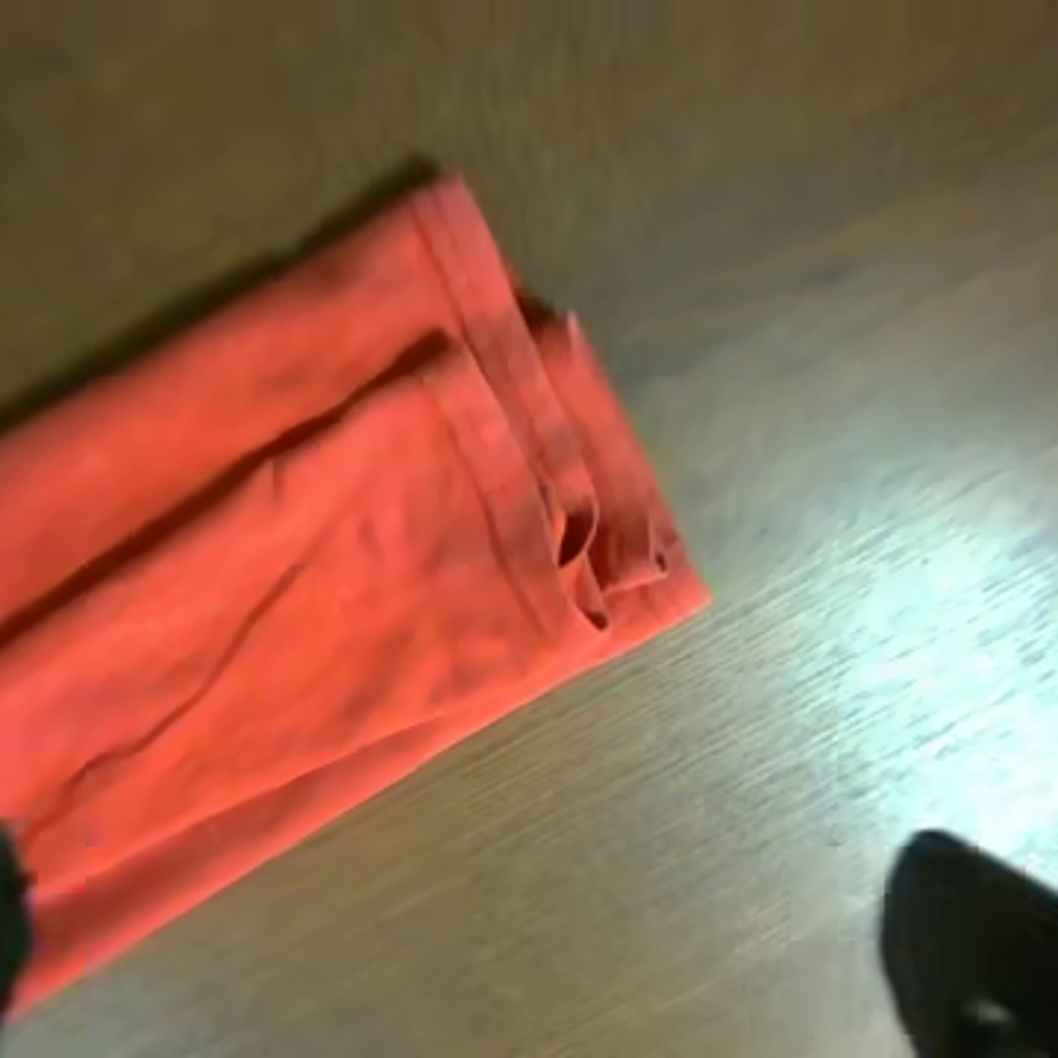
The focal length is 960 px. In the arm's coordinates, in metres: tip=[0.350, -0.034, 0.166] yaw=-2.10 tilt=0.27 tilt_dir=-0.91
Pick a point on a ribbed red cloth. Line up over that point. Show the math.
Ribbed red cloth: pixel (183, 615)
Going straight down, the gripper lands at: (391, 544)
Gap right in the picture ≈ -0.057 m
Gap up in the picture ≈ -0.019 m
Picture right, in the arm's axes = (cos(yaw), sin(yaw)) = (cos(-2.10), sin(-2.10)) = (-0.505, -0.863)
Picture up, in the arm's axes = (-sin(yaw), cos(yaw)) = (0.863, -0.505)
Move = gap right × picture right + gap up × picture up = -0.057 × (-0.505, -0.863) + (-0.019) × (0.863, -0.505) = (0.012, 0.059) m
Target = tip + move = (0.350, -0.034) + (0.012, 0.059) = (0.362, 0.025) m
Length of the move = √(0.012² + 0.059²) = 0.060 m
Lined up before moving (within 0.02 m)? 0.060 ≥ 0.02, so no
